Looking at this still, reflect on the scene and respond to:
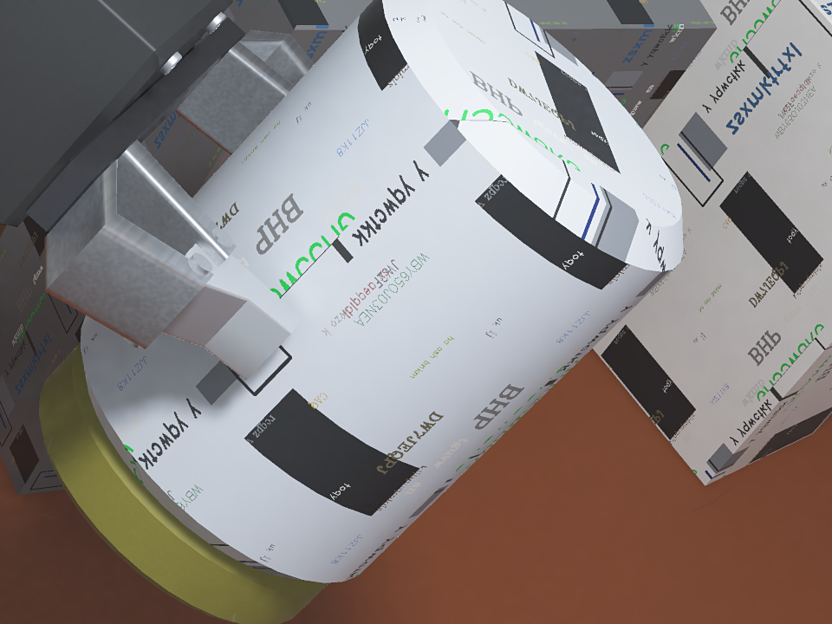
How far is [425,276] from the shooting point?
0.487m

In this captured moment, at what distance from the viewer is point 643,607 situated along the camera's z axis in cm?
84.4

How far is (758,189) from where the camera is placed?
2.780 ft

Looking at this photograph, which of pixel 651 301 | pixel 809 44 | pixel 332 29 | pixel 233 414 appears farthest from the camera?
pixel 651 301

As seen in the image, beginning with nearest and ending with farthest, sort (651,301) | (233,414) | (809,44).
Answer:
1. (233,414)
2. (809,44)
3. (651,301)

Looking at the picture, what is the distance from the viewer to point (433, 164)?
1.577 ft

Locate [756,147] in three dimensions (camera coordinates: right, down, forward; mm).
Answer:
(109, -52, 844)

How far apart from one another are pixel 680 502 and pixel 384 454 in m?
0.391

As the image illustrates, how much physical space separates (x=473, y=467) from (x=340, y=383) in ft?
1.170

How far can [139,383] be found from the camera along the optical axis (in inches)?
20.16

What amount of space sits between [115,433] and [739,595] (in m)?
0.396

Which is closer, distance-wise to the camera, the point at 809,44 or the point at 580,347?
the point at 580,347

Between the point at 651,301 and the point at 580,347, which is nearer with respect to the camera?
the point at 580,347

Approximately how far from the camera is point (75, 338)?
2.378 feet

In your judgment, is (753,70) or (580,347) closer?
(580,347)

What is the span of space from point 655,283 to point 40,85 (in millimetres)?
123

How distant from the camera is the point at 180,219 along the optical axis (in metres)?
0.484

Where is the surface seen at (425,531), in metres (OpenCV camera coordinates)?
(0.003, 0.068, 0.822)

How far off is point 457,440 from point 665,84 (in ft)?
0.791

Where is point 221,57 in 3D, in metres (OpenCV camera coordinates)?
(-0.041, -0.054, 0.559)

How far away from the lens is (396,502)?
0.519 meters

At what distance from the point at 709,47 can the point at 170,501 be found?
38.3cm

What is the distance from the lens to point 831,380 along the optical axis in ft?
2.911
